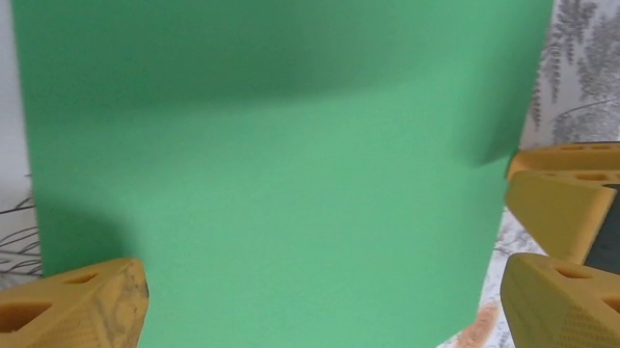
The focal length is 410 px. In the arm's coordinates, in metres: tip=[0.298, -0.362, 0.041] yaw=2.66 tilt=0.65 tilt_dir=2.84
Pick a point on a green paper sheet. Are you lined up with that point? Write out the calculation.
Green paper sheet: at (276, 68)
Where the gripper would land, going straight down: (258, 218)
Error right in the image ~ 0.008 m
Error up in the image ~ 0.043 m
Image right, in the arm's axes = (cos(yaw), sin(yaw)) = (cos(2.66), sin(2.66)) = (-0.886, 0.463)
Image up, in the arm's axes = (-sin(yaw), cos(yaw)) = (-0.463, -0.886)
Move = error right * image right + error up * image up = 0.008 * (-0.886, 0.463) + 0.043 * (-0.463, -0.886) = (-0.027, -0.034) m
Goal = tip + move = (0.298, -0.362) + (-0.027, -0.034) = (0.271, -0.396) m
Distance to move = sqrt((-0.027)**2 + (-0.034)**2) = 0.043 m
Lined up (within 0.02 m)? 0.043 >= 0.02, so no
